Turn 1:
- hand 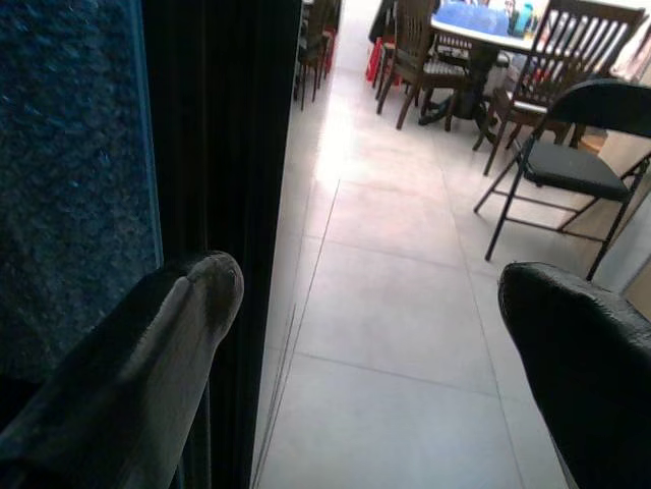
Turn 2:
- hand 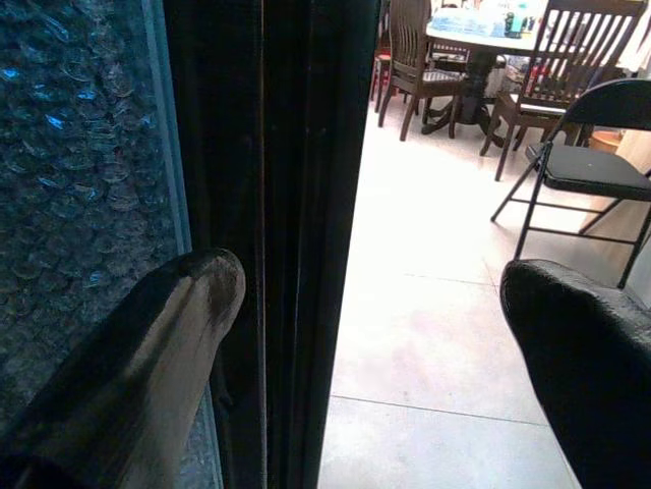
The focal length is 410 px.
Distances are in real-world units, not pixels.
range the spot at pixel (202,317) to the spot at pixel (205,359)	1 cm
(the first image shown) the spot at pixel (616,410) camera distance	6 cm
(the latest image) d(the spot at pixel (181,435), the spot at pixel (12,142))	9 cm
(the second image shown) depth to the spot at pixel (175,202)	13 cm
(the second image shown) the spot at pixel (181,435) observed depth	7 cm
